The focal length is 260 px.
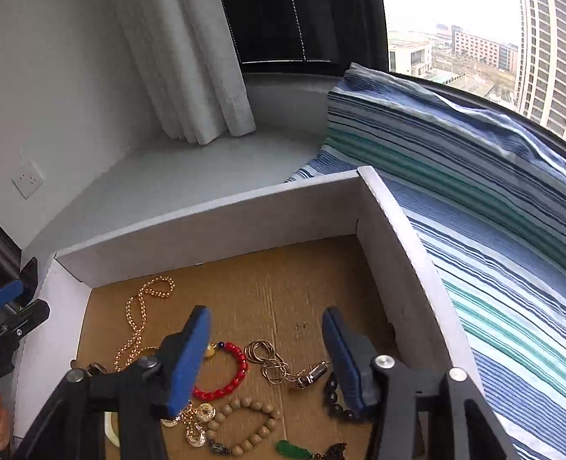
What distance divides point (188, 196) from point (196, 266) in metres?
0.18

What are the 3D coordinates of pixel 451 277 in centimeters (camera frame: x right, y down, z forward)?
(20.8, 5.5, 26.6)

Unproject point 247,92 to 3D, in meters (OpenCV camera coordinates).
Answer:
(-0.080, -0.328, 0.554)

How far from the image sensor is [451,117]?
306mm

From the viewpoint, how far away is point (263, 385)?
0.728 ft

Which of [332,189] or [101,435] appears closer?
[101,435]

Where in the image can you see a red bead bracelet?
(231, 372)

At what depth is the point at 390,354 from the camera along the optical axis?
0.22 m

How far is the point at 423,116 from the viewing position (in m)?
0.33

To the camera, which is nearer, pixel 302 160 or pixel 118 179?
pixel 302 160

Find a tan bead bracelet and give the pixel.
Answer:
[246,423]

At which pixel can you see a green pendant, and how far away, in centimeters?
(293, 450), 17.1 centimeters

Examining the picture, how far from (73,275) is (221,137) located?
0.47m

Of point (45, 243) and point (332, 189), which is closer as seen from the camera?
point (332, 189)

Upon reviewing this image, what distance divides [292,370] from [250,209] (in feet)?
0.57

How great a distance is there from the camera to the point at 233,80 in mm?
497

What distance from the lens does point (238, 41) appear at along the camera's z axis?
0.60 meters

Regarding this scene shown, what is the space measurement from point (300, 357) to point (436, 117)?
0.37 metres

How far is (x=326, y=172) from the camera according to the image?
42.9cm

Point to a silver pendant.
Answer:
(312,375)

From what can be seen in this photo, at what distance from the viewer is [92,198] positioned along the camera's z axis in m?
0.57
